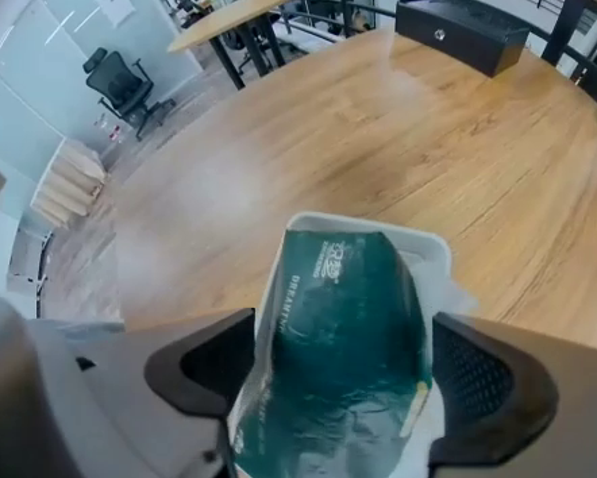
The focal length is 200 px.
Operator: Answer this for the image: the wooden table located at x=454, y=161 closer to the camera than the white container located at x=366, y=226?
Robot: no
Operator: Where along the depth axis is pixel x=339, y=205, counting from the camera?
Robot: about 22.1 centimeters
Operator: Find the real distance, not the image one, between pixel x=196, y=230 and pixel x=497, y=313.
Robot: about 37.2 centimeters
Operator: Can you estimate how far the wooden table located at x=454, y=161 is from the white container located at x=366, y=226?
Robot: about 16.1 centimeters
